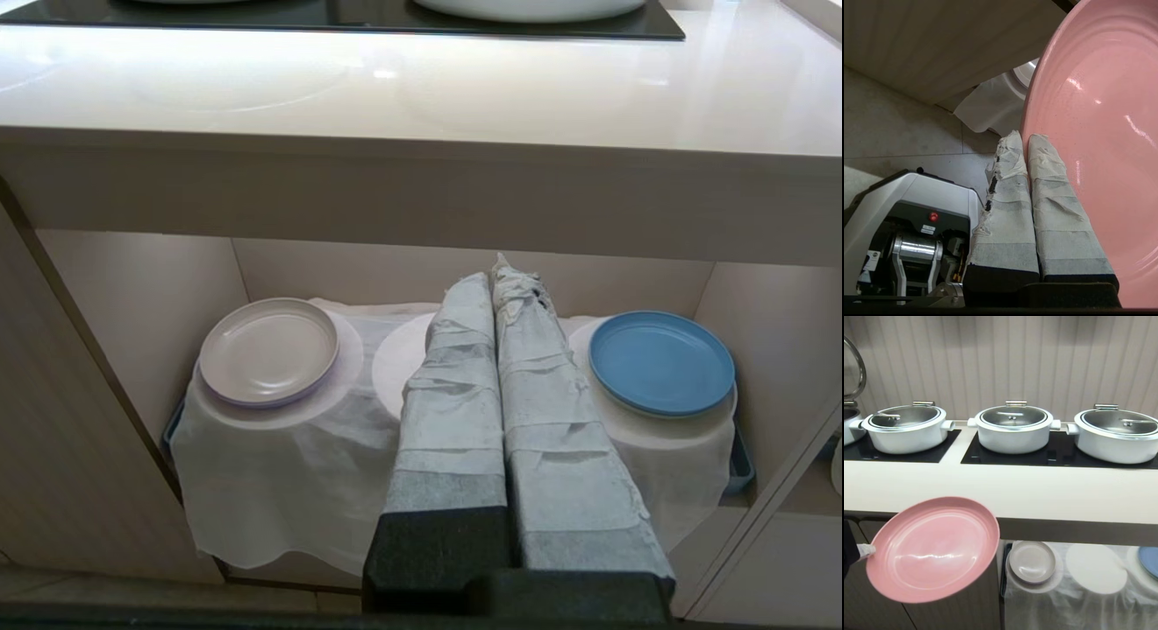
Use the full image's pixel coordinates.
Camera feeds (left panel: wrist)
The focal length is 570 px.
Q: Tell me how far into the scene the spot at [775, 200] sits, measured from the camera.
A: 16.3 inches
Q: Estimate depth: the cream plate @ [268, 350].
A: 32.4 inches
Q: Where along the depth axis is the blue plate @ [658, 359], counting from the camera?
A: 31.0 inches
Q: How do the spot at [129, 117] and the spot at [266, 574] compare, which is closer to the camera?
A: the spot at [129, 117]
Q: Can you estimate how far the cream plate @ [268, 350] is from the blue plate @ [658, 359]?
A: 21.9 inches
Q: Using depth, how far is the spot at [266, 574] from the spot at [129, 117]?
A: 33.0 inches
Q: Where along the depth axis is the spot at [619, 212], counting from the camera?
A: 17.2 inches
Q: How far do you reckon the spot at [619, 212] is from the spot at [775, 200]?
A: 4.5 inches
